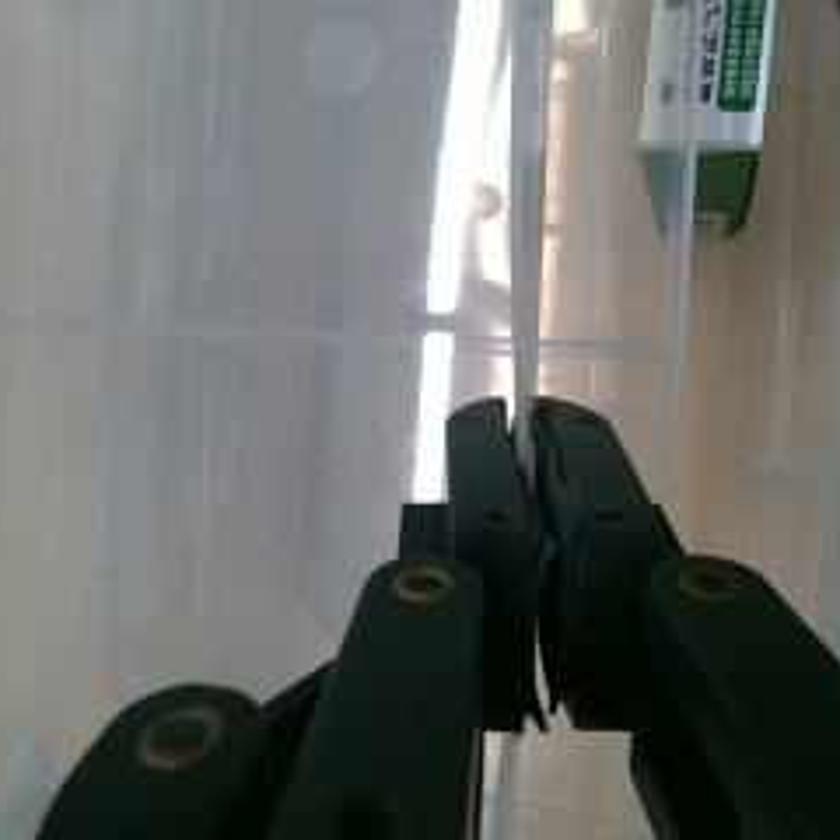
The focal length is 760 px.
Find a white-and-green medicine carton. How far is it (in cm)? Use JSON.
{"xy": [705, 78], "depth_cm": 17.1}
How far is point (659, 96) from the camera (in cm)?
17.4
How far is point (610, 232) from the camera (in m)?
0.267
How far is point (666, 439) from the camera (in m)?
0.263
